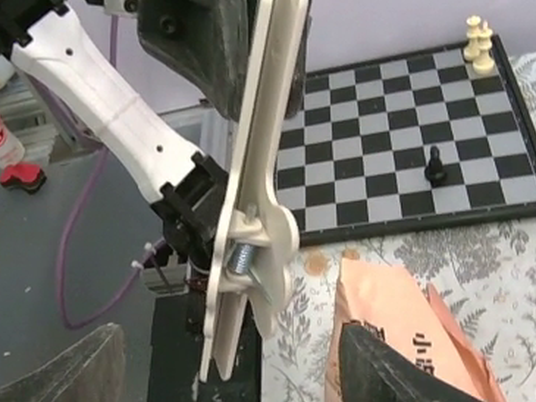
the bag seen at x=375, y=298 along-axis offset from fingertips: 159 mm
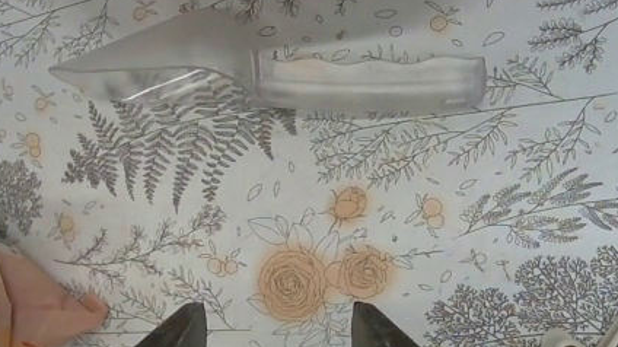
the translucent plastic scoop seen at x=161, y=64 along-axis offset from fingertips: 165 mm
